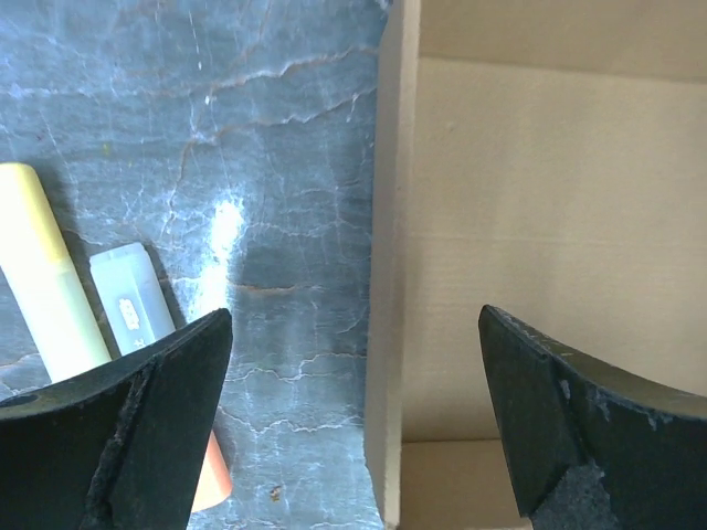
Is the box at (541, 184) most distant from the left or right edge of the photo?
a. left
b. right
a
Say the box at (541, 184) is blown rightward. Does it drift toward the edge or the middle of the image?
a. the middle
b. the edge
b
